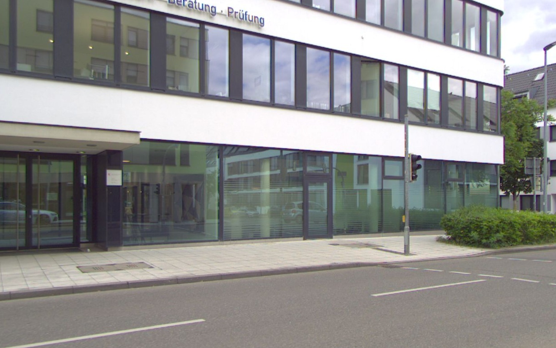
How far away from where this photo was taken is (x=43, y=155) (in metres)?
12.9

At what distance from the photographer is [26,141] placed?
32.6 feet

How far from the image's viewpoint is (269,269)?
1033 centimetres

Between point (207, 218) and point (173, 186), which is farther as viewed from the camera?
point (207, 218)

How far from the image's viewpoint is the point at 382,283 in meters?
8.76

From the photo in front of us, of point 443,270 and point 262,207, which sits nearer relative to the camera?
point 443,270

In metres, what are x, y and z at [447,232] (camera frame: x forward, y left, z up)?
(16.96, -6.32, -2.10)

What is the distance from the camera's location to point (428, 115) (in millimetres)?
21656

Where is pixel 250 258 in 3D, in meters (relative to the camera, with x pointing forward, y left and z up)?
(12.03, 0.77, -2.21)

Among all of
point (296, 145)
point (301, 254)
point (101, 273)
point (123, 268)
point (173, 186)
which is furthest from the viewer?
point (173, 186)

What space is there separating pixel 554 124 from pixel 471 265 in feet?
107

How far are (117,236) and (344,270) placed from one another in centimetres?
649

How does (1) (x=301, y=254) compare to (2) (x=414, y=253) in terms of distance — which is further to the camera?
(2) (x=414, y=253)

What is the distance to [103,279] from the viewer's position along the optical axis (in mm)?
8826

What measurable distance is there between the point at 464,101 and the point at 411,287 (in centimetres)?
1936

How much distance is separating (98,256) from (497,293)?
31.8ft

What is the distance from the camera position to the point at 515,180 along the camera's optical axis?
37084 millimetres

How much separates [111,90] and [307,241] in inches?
326

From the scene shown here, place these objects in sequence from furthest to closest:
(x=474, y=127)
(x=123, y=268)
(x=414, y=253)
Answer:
1. (x=474, y=127)
2. (x=414, y=253)
3. (x=123, y=268)

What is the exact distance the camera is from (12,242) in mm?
12377

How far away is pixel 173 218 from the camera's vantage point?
121ft

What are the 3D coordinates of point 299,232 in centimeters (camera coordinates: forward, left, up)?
(1650, -79, -208)

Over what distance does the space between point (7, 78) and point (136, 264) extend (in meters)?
5.69
